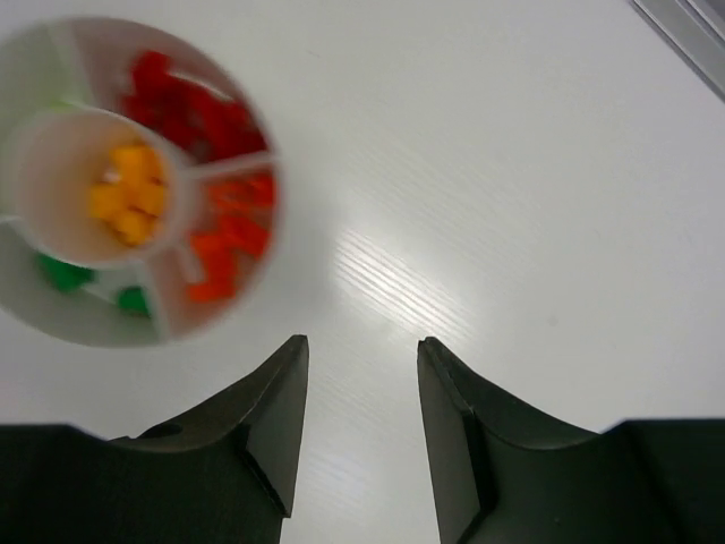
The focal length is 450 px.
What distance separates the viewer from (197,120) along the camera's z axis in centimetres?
23.7

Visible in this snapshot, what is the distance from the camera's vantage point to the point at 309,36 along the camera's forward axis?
0.936 feet

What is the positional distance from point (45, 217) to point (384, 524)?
1.024ft

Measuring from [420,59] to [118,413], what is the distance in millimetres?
316

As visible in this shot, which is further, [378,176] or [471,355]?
[471,355]

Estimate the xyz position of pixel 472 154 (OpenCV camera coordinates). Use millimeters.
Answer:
(72, -87, 315)

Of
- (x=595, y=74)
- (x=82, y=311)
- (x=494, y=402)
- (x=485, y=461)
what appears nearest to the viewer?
(x=485, y=461)

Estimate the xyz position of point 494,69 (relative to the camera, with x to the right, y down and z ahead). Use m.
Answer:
(0.086, -0.145, 0.309)

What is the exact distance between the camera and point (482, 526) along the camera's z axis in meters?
0.07

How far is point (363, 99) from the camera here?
0.974 ft

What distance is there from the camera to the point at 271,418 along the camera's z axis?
0.289 feet

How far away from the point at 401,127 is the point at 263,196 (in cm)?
11.3

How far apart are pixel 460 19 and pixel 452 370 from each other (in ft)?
0.91

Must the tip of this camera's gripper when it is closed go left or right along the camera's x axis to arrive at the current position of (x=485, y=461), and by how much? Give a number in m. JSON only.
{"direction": "right", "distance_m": 0.020}

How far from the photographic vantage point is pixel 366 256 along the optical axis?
313 millimetres

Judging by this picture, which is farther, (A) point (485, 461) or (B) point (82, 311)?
(B) point (82, 311)

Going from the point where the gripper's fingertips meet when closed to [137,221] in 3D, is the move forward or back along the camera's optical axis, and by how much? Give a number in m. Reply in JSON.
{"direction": "forward", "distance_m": 0.084}

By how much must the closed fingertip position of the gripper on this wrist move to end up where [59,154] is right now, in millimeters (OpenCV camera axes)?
(-131, -75, 41)

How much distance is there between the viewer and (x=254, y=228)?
10.06 inches

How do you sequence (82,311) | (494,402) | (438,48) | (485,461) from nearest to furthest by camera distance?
1. (485,461)
2. (494,402)
3. (82,311)
4. (438,48)

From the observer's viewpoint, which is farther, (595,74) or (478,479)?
(595,74)

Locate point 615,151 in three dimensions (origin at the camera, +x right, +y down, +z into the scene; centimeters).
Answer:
(18.5, -9.5, 33.4)

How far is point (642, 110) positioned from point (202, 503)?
390mm

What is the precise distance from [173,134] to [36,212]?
85 mm

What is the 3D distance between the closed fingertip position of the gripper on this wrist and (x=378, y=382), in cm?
19.0

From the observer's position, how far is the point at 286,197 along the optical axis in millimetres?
298

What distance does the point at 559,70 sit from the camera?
0.32 metres
